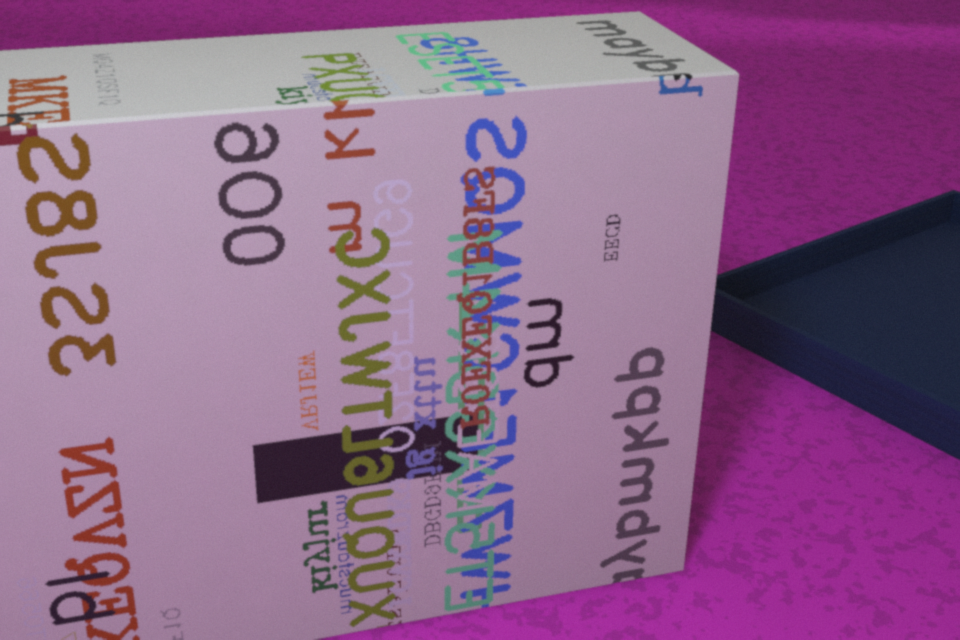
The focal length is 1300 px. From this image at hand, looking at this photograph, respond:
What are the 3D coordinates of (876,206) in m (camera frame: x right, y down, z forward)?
(0.199, -0.057, 0.651)

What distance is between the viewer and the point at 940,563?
0.40 metres

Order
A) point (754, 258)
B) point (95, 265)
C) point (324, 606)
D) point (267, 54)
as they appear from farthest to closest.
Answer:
point (754, 258) > point (324, 606) > point (267, 54) > point (95, 265)

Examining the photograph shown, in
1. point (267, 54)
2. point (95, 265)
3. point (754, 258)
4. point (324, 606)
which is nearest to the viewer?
point (95, 265)

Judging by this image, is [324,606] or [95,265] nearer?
[95,265]

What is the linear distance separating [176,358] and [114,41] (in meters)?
0.64

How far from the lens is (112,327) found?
11.84 inches

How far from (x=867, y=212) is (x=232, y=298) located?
424 millimetres

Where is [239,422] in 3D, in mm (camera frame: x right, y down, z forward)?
(-60, 25, 322)

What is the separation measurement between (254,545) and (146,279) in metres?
0.08

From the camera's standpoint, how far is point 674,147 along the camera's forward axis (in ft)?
1.06

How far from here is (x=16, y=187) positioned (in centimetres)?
28.0

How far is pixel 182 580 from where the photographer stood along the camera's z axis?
1.110ft

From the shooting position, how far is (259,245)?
11.90 inches

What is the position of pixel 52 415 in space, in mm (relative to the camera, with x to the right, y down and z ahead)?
(-101, 23, 306)

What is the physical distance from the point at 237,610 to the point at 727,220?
362mm

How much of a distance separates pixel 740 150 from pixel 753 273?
0.634 feet

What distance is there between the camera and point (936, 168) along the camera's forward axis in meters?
0.70

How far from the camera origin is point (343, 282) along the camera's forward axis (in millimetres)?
313

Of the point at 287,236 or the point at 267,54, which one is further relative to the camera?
the point at 267,54

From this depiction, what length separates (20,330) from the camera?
29.4 centimetres

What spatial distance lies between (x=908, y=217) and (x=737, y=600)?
0.944ft
